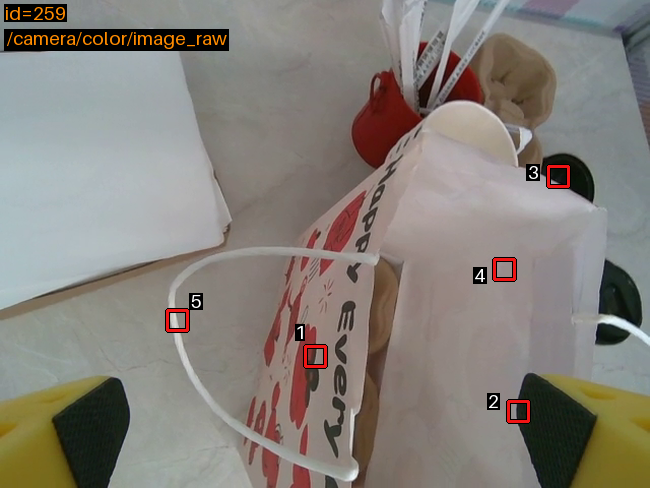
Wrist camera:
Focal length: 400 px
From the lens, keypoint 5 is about 35 centimeters away.
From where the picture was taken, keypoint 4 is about 27 centimeters away.
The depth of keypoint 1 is 20 centimeters.
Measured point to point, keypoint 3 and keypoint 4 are 31 centimeters apart.
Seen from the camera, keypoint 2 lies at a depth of 9 centimeters.
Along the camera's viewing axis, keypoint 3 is 50 centimeters out.
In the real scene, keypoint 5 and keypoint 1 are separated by 19 centimeters, point to point.
